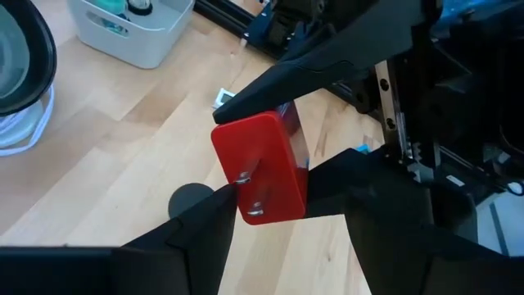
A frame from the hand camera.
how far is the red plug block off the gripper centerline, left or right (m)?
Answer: 0.012 left
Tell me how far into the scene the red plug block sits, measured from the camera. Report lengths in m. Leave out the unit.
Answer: 0.102
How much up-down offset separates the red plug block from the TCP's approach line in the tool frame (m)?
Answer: 0.023 up
